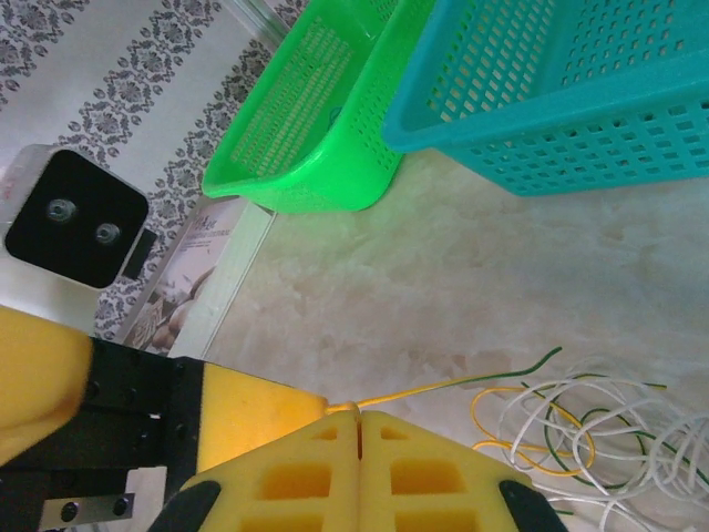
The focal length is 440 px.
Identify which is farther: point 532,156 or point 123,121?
point 123,121

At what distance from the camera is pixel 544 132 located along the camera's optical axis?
0.21 metres

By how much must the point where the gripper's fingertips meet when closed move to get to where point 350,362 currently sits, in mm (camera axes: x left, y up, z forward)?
(4, -36, 245)

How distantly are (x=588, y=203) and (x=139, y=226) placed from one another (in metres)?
0.25

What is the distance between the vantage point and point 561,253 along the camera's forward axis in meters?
0.26

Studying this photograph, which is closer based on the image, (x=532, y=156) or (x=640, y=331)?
(x=640, y=331)

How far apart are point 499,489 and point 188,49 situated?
788mm

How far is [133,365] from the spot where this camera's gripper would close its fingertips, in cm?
11.5

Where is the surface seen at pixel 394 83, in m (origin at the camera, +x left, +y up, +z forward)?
(-0.035, 0.161, 0.374)

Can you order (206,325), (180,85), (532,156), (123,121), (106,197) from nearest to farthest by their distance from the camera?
1. (106,197)
2. (532,156)
3. (206,325)
4. (123,121)
5. (180,85)

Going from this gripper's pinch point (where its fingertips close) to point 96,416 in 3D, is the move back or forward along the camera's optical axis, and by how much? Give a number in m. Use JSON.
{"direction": "forward", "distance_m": 0.060}

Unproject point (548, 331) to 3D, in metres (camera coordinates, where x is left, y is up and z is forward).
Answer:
(-0.109, -0.034, 0.244)

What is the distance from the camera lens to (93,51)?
607 millimetres

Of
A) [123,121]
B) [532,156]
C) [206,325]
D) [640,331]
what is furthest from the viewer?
[123,121]

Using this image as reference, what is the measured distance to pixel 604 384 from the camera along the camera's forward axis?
0.693 feet

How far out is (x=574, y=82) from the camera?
319 millimetres

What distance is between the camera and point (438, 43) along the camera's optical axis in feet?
0.94

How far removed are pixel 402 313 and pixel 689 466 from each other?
7.39 inches

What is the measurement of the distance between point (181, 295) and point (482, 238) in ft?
1.26

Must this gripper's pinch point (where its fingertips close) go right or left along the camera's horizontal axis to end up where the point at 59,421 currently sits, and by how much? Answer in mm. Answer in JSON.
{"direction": "left", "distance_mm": 48}

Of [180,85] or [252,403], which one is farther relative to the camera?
[180,85]

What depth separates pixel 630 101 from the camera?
158 mm

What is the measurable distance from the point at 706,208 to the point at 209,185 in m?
0.44

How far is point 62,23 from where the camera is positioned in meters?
0.58

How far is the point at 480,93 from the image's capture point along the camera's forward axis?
30.2cm

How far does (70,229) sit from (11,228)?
17mm

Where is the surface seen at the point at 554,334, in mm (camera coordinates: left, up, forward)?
(-111, -35, 241)
